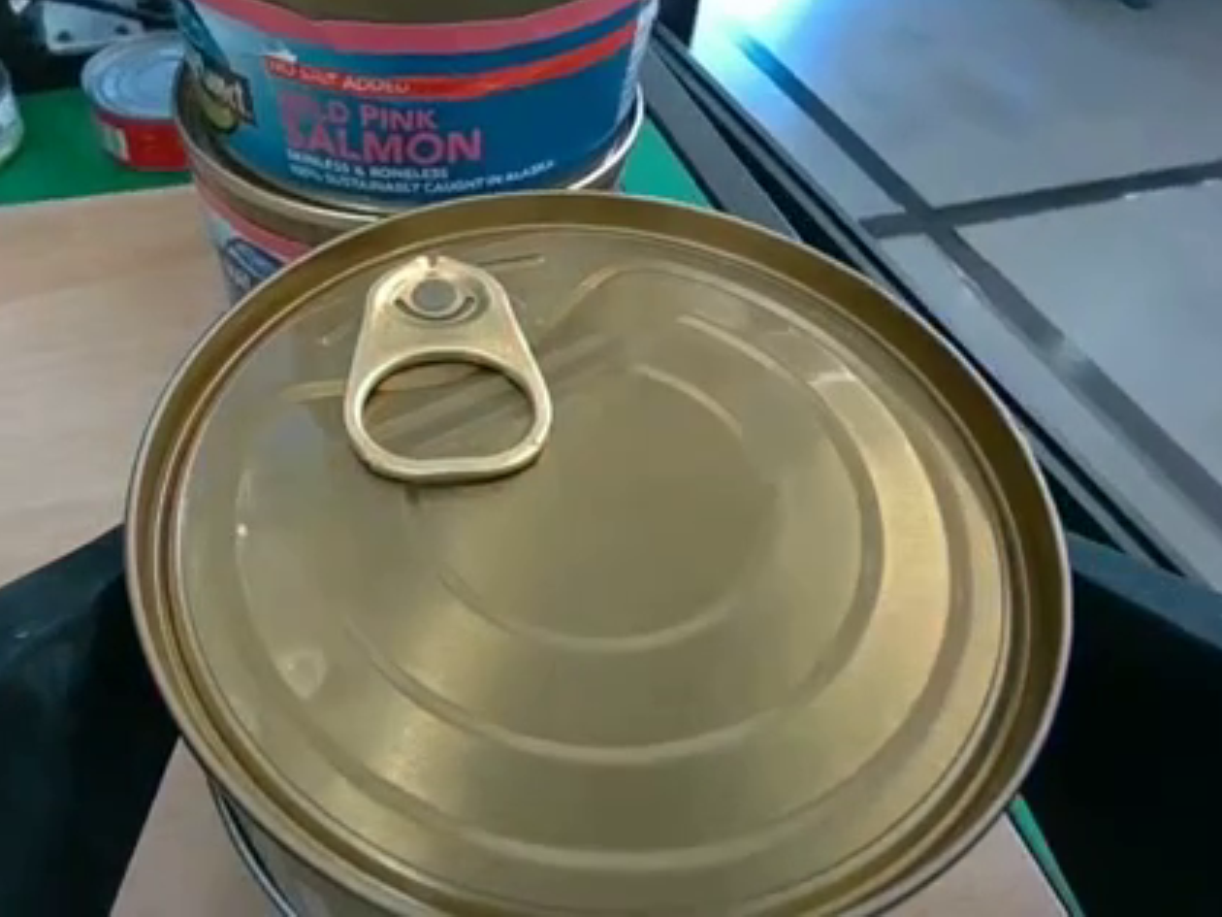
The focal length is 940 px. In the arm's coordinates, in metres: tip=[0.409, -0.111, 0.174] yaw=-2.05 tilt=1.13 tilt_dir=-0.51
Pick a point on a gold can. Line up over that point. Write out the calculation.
Gold can: at (594, 554)
Where the gripper would land: (599, 555)
Error right in the image ≈ -0.003 m
Error up in the image ≈ -0.015 m
Image right, in the arm's axes = (cos(yaw), sin(yaw)) = (cos(-2.05), sin(-2.05)) = (-0.461, -0.887)
Image up, in the arm's axes = (-sin(yaw), cos(yaw)) = (0.887, -0.461)
Move = error right × image right + error up × image up = -0.003 × (-0.461, -0.887) + (-0.015) × (0.887, -0.461) = (-0.012, 0.010) m
Target = tip + move = (0.409, -0.111) + (-0.012, 0.010) = (0.397, -0.101) m
Length of the move = √((-0.012)² + 0.010²) = 0.016 m
Lined up before moving (within 0.02 m)? 0.016 < 0.02, so yes
